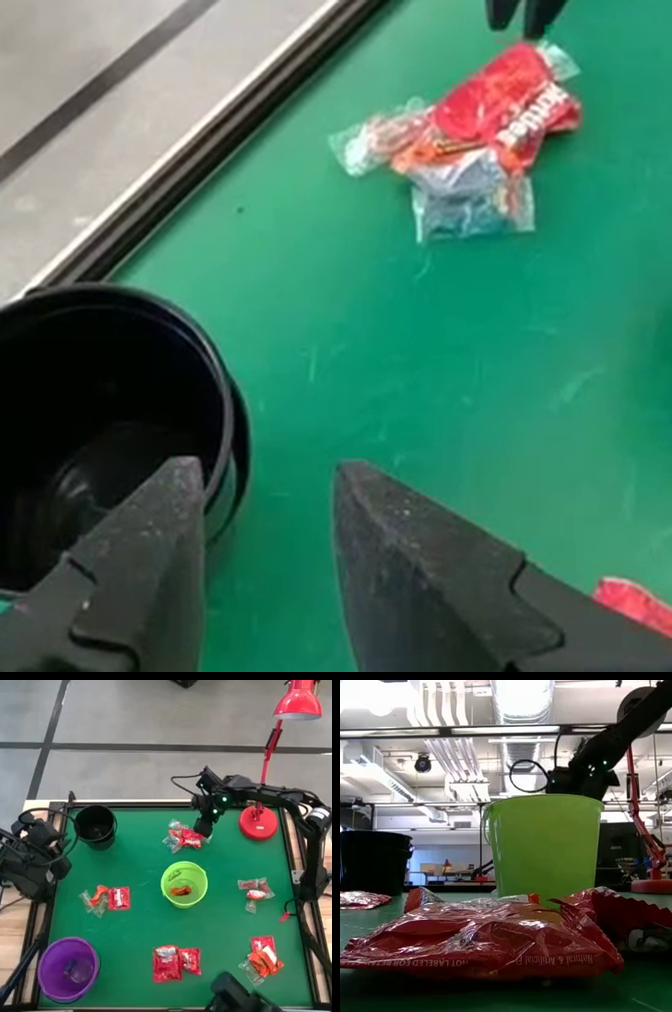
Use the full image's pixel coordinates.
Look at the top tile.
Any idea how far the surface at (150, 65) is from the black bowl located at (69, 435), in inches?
about 66.6 inches

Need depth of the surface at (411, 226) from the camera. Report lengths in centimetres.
about 51.2 centimetres

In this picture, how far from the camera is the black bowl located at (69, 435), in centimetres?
about 41.9 centimetres

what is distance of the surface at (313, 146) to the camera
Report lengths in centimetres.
about 55.5 centimetres

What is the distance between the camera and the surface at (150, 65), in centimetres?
about 191.7 centimetres

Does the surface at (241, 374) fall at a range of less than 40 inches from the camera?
yes

